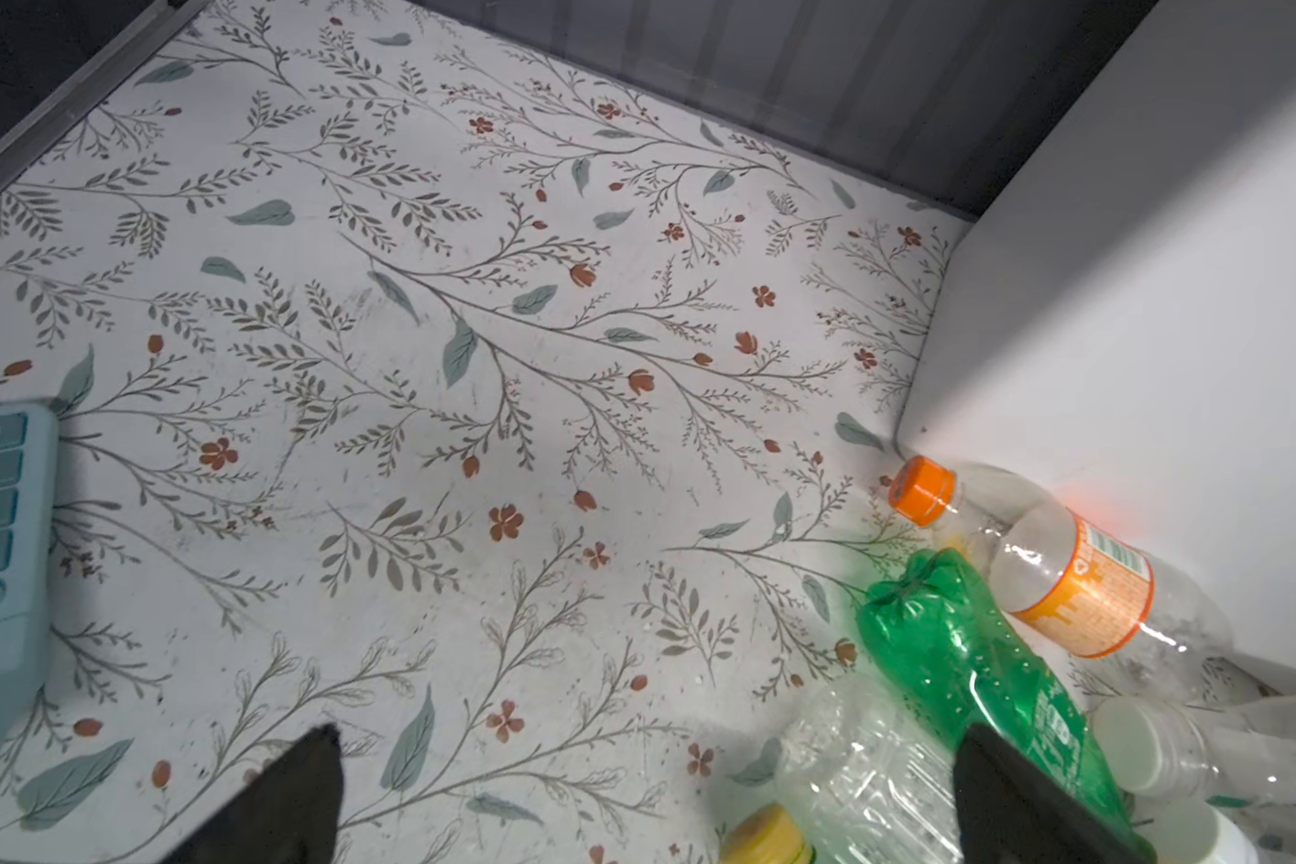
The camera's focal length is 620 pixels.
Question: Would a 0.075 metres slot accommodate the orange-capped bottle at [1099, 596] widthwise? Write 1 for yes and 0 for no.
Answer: 1

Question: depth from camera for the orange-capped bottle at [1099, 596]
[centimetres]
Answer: The orange-capped bottle at [1099, 596] sits about 28.2 centimetres away.

